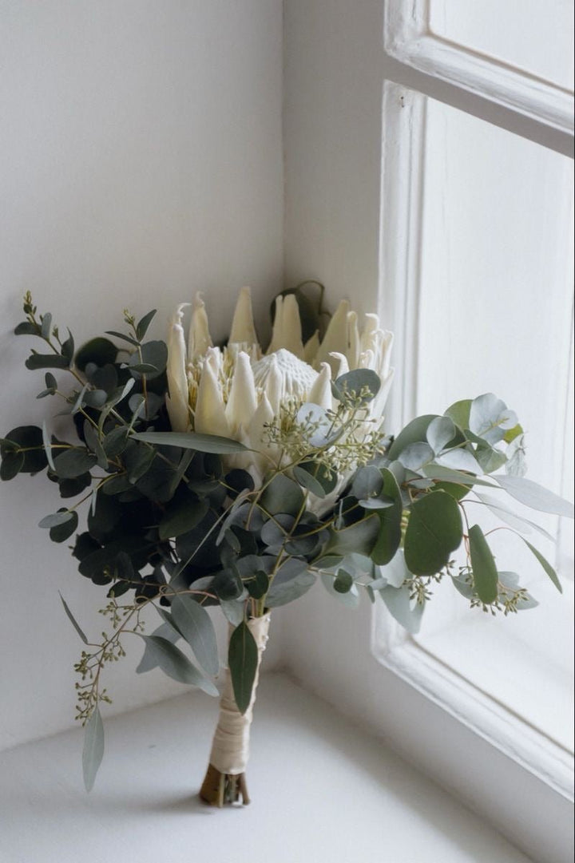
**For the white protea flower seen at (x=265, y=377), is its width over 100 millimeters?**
Yes.

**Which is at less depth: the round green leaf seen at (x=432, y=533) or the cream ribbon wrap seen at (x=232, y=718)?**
The round green leaf.

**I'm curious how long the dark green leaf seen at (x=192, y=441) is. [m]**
0.076 meters.

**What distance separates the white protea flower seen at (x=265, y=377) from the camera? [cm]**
115.2 centimeters.

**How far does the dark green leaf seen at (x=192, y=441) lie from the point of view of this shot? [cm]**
107.4 centimeters.

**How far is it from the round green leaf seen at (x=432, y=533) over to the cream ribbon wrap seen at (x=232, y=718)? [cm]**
26.2 centimeters.

